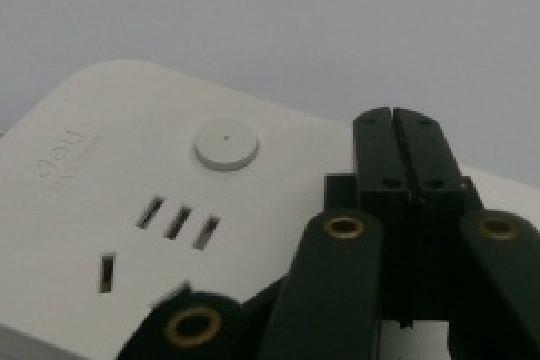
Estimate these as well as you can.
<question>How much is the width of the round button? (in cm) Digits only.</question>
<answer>1.4</answer>
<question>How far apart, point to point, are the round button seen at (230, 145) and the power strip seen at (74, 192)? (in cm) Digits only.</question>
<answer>3.3</answer>
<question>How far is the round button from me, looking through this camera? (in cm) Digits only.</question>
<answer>11.0</answer>
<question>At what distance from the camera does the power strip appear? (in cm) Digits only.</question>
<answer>10.0</answer>
